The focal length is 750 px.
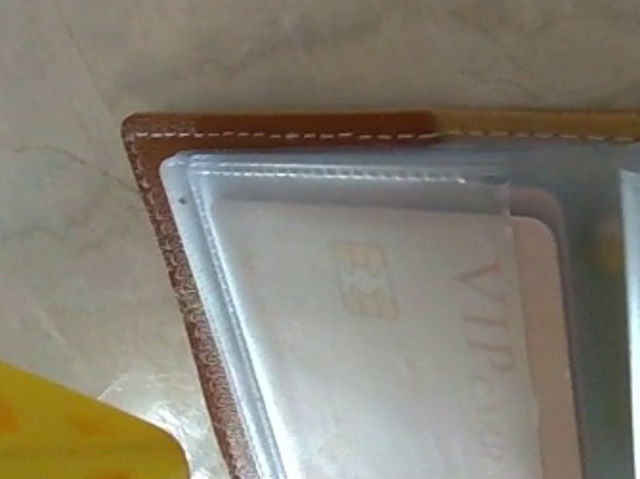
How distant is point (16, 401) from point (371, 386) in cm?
4.9

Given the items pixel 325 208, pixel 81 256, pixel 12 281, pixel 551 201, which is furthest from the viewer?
pixel 12 281

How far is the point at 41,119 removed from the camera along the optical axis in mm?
149

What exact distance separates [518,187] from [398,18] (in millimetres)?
26

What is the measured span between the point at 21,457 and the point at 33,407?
0.036 feet

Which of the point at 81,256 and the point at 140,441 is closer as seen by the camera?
the point at 140,441

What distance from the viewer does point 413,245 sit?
0.311ft

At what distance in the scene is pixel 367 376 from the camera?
0.357 feet

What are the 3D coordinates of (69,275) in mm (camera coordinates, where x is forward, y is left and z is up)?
(172, 55, -8)

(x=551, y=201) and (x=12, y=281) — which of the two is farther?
(x=12, y=281)

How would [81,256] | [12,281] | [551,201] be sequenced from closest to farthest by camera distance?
1. [551,201]
2. [81,256]
3. [12,281]

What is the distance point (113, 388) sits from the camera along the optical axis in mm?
185

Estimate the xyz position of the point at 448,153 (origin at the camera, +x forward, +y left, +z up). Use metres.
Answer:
(0.091, -0.016, 0.011)

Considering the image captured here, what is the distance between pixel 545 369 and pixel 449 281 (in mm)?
16

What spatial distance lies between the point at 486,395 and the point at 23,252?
124 mm

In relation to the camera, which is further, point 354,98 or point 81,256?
point 81,256

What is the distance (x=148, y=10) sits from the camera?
4.62 inches

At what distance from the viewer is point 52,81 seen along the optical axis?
14.1cm

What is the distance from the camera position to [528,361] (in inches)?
3.55

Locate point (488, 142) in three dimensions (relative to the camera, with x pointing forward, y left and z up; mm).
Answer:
(89, -20, 12)

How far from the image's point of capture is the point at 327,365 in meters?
0.113

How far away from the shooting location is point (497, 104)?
0.088 meters
